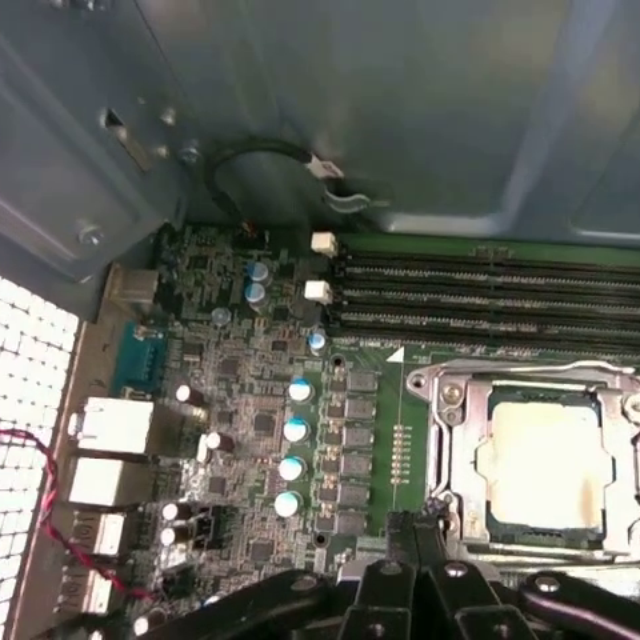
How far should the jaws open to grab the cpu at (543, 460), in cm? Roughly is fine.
5 centimetres
